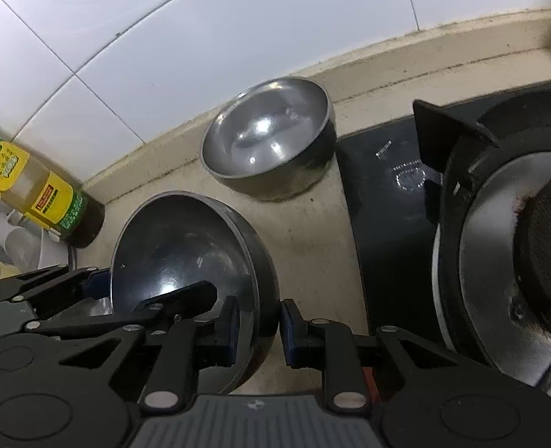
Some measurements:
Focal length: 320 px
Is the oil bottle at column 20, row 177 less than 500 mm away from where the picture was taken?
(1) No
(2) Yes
2
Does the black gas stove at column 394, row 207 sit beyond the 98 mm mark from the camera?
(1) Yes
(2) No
1
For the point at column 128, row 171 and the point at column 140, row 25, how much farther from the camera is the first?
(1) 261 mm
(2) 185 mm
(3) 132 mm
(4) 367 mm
3
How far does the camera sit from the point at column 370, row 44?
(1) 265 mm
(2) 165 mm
1
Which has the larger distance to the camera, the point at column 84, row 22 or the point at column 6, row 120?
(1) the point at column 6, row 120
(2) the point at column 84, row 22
1
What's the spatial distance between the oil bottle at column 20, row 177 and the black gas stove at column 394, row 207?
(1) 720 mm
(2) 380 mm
2
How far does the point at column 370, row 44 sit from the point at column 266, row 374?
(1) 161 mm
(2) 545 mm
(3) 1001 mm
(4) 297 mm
4
